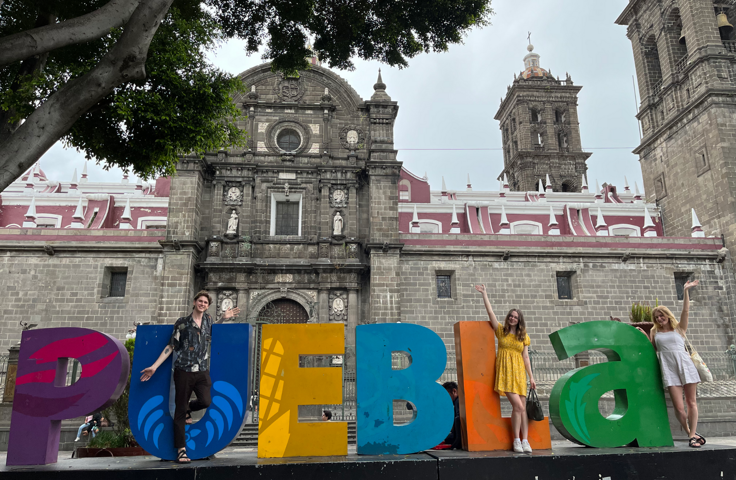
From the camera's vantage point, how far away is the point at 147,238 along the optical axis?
18188 millimetres

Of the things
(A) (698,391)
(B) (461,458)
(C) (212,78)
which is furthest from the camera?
(A) (698,391)

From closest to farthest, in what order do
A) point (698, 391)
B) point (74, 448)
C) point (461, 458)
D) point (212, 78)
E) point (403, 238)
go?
point (461, 458)
point (212, 78)
point (74, 448)
point (698, 391)
point (403, 238)

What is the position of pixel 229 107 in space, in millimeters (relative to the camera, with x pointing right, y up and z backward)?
(-2528, 2422, -9602)

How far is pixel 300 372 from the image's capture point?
17.5ft

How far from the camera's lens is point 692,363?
5.66 metres

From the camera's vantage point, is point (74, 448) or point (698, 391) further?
point (698, 391)

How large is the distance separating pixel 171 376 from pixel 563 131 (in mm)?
40883

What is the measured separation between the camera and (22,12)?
26.4 ft

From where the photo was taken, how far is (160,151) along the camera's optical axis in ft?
28.5

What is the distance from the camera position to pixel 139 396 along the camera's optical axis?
5.24m

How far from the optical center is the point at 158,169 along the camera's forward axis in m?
9.06

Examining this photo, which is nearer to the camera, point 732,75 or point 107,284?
point 107,284

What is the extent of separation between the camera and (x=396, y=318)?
1753 cm

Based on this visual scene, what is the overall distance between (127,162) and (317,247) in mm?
10426

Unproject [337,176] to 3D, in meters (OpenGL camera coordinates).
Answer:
(-1.12, 2.36, -19.67)

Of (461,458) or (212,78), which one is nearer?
(461,458)

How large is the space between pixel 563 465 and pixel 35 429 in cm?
492

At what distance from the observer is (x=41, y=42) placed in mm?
5719

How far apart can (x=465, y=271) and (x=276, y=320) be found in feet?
22.6

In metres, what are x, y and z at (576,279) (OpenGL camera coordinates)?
(7.57, -1.44, -19.19)

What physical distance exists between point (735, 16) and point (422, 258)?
739 inches

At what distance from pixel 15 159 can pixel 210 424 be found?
3515mm
